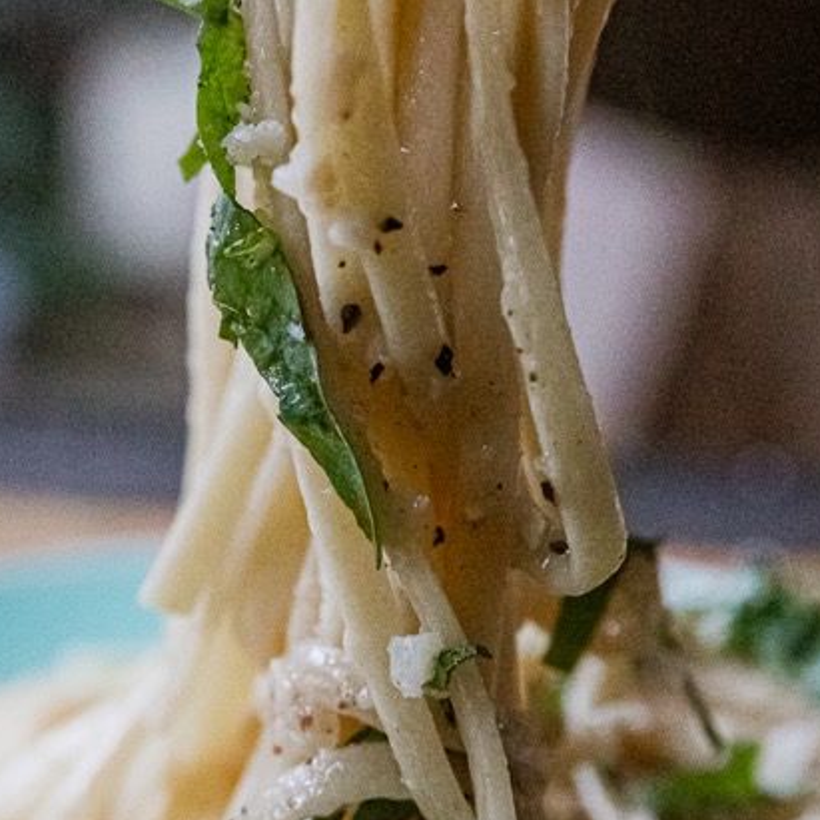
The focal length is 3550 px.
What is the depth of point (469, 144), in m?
0.274
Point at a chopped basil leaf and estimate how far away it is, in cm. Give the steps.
Pixel: (282, 346)
Edges: (220, 198), (378, 557)
Size in the image = sqrt((378 - 220)^2 + (557 - 198)^2) = 392 px
Physical size: about 3.0 cm
Distance = focal length * physical size / size in the image = 3550 * 3.0 / 392 = 27.2 cm
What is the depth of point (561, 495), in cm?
26.9
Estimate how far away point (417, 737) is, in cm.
27.7
